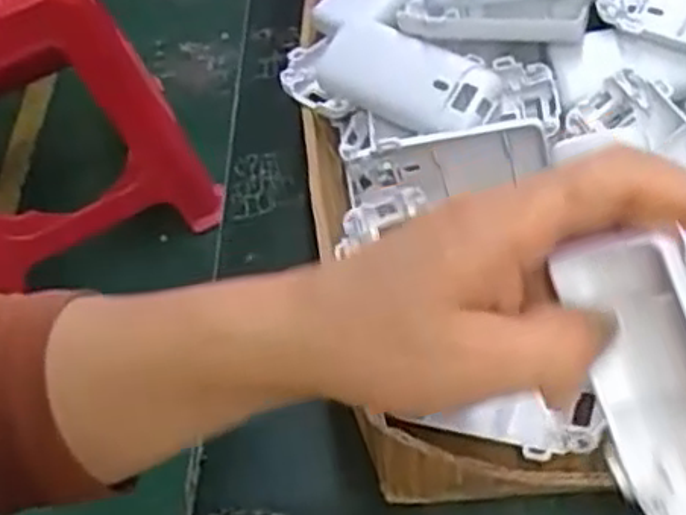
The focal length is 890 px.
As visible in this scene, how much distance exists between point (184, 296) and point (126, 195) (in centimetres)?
96.2

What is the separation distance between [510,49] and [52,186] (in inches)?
46.38

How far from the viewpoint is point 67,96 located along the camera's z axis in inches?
57.31

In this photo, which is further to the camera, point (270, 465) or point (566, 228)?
point (270, 465)

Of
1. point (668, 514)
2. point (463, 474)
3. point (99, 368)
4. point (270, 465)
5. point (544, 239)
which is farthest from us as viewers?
point (270, 465)

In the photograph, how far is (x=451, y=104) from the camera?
1.392ft

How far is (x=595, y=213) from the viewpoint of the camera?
24.1cm

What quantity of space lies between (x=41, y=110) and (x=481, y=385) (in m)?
1.356

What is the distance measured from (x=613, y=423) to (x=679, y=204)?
0.082m

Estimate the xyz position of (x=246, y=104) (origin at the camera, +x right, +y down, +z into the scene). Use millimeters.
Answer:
(-56, -90, 523)

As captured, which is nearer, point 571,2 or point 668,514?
point 668,514

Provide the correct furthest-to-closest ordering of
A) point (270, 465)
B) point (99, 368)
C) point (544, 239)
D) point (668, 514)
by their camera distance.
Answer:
point (270, 465) → point (99, 368) → point (668, 514) → point (544, 239)

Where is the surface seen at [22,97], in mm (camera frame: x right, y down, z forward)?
(-518, -262, 1488)

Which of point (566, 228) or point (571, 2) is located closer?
point (566, 228)

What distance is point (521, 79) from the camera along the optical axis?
1.420ft

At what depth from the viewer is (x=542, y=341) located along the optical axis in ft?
0.807

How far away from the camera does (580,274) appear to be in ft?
0.893

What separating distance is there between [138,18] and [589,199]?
1470 millimetres

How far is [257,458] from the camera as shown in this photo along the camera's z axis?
1.333 ft

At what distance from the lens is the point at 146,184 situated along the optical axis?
4.076ft

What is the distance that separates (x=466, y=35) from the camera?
0.435m

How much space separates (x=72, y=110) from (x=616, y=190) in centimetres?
133.0

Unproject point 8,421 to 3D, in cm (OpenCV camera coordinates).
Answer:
(-11.6, 5.7, 33.2)
